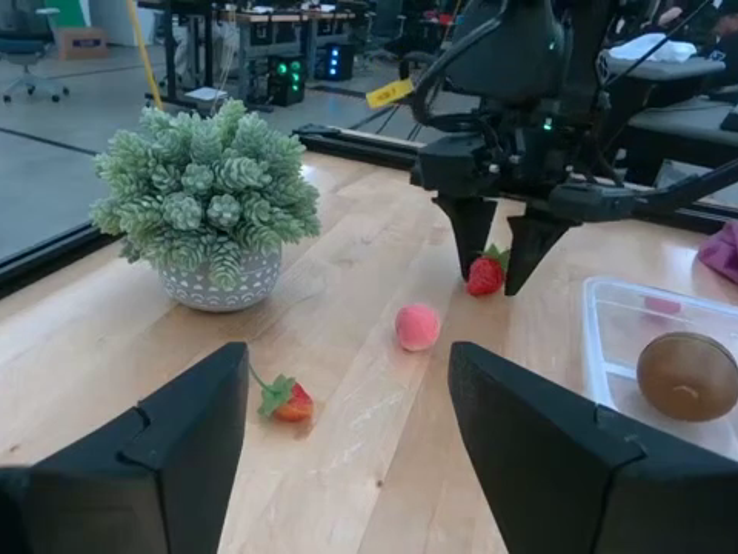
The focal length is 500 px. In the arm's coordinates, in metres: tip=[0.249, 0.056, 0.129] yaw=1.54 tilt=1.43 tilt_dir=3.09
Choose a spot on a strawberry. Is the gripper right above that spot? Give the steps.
Strawberry: at (485, 274)
Going straight down, the gripper lands: below the picture
Offset right in the picture ≈ 0.148 m
Offset up in the picture ≈ 0.285 m
Picture right, in the arm's axes = (cos(yaw), sin(yaw)) = (cos(1.54), sin(1.54)) = (0.031, 1.000)
Picture up, in the arm's axes = (-sin(yaw), cos(yaw)) = (-1.000, 0.031)
Move = offset right × picture right + offset up × picture up = 0.148 × (0.031, 1.000) + 0.285 × (-1.000, 0.031) = (-0.280, 0.157) m
Goal = tip + move = (0.249, 0.056) + (-0.280, 0.157) = (-0.031, 0.213) m
Distance to move = √((-0.280)² + 0.157²) = 0.321 m
Lined up (within 0.02 m)? 0.321 ≥ 0.02, so no
